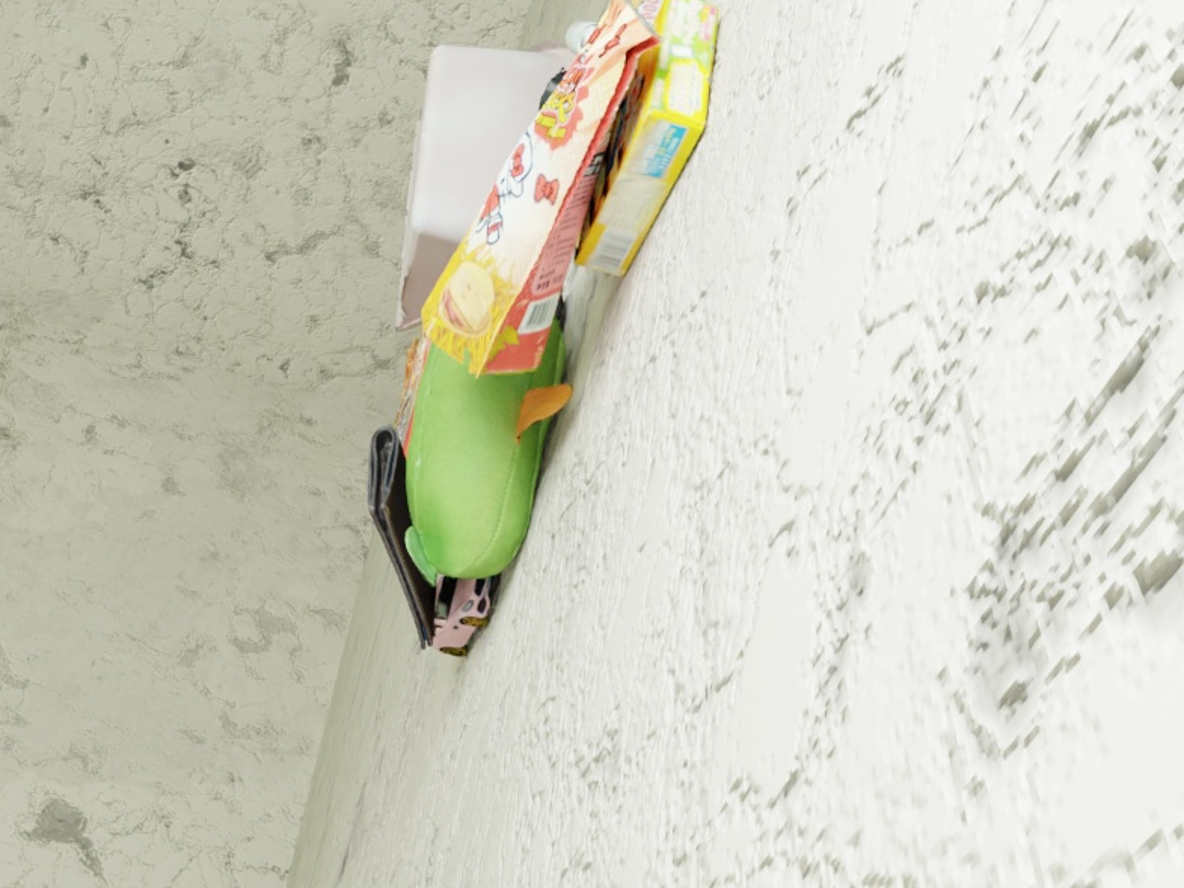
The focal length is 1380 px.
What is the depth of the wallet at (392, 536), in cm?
92.6
